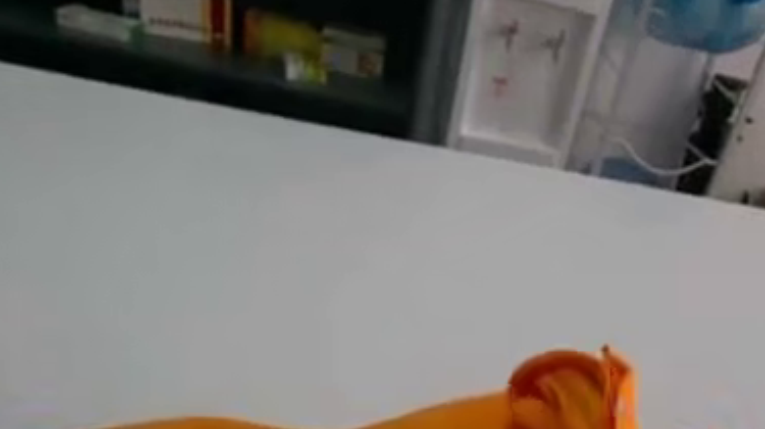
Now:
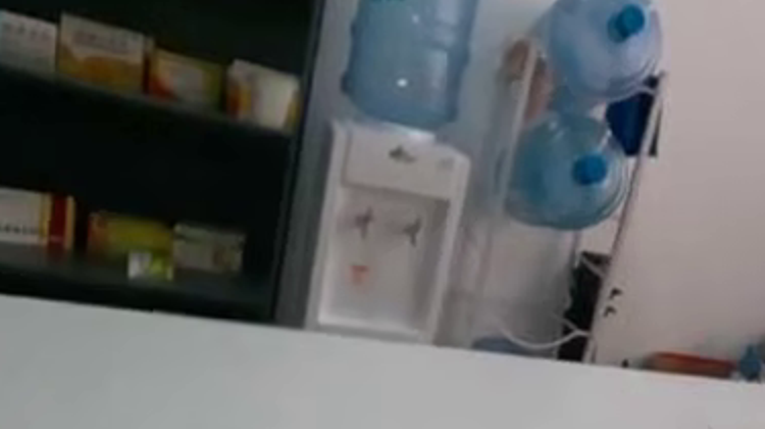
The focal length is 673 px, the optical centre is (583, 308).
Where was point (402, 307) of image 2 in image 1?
[539, 124]
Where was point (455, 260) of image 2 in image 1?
[587, 77]
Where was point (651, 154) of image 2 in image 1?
out of view
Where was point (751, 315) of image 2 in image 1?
out of view
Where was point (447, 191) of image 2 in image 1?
[593, 4]
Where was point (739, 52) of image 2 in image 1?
out of view
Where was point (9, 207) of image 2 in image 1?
[175, 2]
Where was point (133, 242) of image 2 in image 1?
[286, 42]
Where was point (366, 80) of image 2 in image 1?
out of view
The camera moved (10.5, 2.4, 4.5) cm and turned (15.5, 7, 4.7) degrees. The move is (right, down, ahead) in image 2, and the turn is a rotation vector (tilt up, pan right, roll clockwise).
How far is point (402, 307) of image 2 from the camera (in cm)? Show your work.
Match in image 1: (539, 124)
Lens distortion: small
With the camera's turn undone = (539, 124) rotated by (-15.5, -7, -4.7) degrees = (451, 317)
Parallax in x = 451 - 402 = 49 px
Pixels from centre = 451 - 583 = -132 px
Depth = (focal length · move right - pixels from centre · move ahead) / parallax = (673 · 10.5 - (-132) · 4.5) / 49 = (7066.5 - (-594)) / 49 = 7660.5 / 49 = 156.3 cm
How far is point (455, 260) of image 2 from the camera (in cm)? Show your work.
Match in image 1: (587, 77)
Lens distortion: small
With the camera's turn undone = (587, 77) rotated by (-15.5, -7, -4.7) degrees = (495, 270)
Parallax in x = 495 - 455 = 40 px
Pixels from centre = 495 - 583 = -88 px
Depth = (focal length · move right - pixels from centre · move ahead) / parallax = (673 · 10.5 - (-88) · 4.5) / 40 = (7066.5 - (-396)) / 40 = 7462.5 / 40 = 186.6 cm
